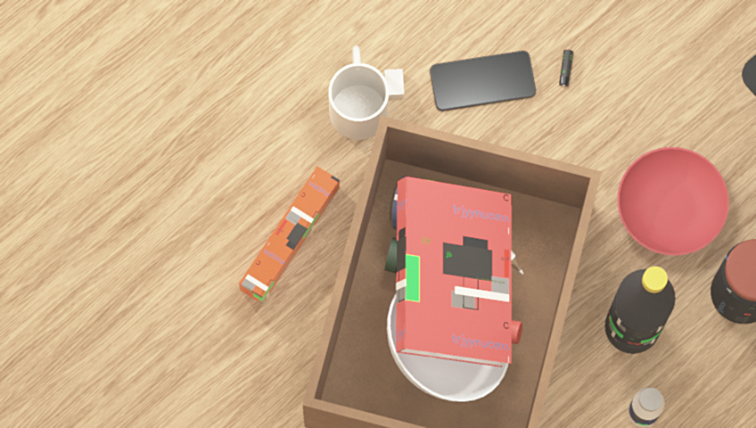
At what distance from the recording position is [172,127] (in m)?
3.96

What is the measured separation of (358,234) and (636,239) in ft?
1.30

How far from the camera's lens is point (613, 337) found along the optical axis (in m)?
3.85

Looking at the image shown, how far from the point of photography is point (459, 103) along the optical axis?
3.96 m

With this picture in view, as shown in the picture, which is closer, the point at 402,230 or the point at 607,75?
the point at 402,230

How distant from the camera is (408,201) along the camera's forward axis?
12.201 feet

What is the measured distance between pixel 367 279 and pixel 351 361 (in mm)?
116

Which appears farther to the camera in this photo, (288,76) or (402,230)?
(288,76)

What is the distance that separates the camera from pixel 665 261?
391.9cm

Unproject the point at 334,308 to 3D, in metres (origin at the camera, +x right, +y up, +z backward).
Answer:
(-0.056, -0.122, -3.725)

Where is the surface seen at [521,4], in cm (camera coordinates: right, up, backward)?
(20.0, 29.2, -400.5)

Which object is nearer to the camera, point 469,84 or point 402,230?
point 402,230

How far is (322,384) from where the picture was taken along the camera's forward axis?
380.6cm

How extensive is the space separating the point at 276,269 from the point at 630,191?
49.7 centimetres

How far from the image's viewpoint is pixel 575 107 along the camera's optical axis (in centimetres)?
397.0

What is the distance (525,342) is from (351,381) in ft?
0.79

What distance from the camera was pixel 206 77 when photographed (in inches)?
156.51
